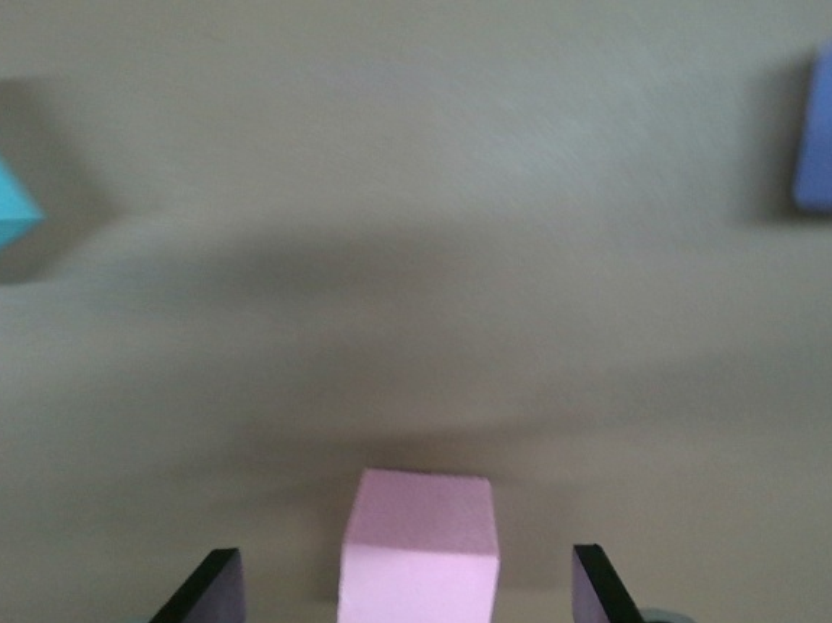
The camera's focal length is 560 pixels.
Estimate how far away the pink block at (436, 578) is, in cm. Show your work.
Actual size ≈ 5.9 cm
Opposite edges: (342, 571), (495, 583)
Apparent size = √((495 − 342)² + (583 − 571)²) = 153 px
Depth = focal length × actual size / apparent size = 560 × 5.9 / 153 = 21.6 cm
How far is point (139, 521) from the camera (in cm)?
27.6
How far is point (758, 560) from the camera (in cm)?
27.7
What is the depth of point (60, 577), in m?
0.284
